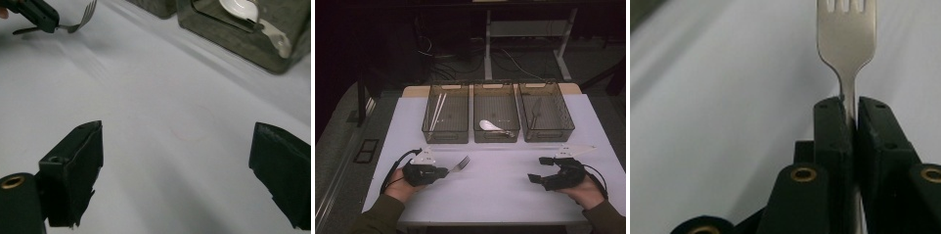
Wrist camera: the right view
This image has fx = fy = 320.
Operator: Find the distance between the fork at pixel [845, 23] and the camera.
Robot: 12.3 centimeters, roughly.
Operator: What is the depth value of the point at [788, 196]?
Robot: 6.5 centimeters or so.
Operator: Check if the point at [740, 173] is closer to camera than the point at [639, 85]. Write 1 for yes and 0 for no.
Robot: 1
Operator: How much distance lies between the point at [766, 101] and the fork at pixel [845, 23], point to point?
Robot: I get 5.3 centimeters.
